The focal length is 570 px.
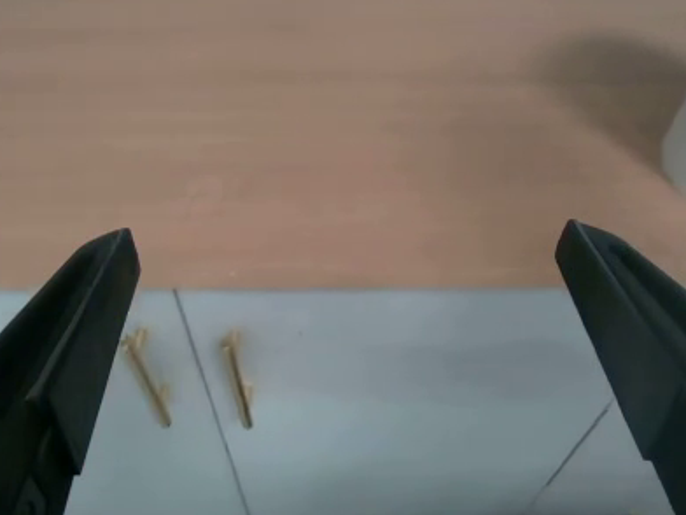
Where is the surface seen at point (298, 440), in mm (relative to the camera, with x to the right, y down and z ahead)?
(-50, 208, 635)

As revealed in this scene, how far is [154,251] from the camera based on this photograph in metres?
0.38

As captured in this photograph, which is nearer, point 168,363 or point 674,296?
point 674,296

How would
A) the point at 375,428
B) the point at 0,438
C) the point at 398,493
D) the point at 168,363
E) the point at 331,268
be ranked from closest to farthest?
the point at 0,438 < the point at 331,268 < the point at 168,363 < the point at 375,428 < the point at 398,493

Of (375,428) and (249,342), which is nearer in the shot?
(249,342)

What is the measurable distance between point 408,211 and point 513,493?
1.901 ft

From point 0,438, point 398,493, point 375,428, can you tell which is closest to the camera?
point 0,438

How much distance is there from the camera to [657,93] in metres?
0.55

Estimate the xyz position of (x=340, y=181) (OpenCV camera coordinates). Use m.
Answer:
(-0.002, -0.059, 0.438)

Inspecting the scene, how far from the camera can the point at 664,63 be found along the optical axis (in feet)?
1.93

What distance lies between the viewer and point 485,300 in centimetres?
40.5

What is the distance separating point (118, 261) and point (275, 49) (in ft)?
1.66

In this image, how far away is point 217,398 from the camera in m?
0.54

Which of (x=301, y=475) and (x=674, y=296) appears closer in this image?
(x=674, y=296)

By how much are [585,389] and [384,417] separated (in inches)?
7.78

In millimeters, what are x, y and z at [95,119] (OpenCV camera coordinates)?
(-215, -120, 480)

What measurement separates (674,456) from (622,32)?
26.10 inches

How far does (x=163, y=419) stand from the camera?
0.52 m

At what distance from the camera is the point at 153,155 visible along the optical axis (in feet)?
1.48

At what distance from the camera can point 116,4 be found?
63.3cm

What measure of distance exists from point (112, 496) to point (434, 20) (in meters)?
0.78

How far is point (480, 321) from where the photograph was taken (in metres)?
0.43

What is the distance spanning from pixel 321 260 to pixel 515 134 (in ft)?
0.74
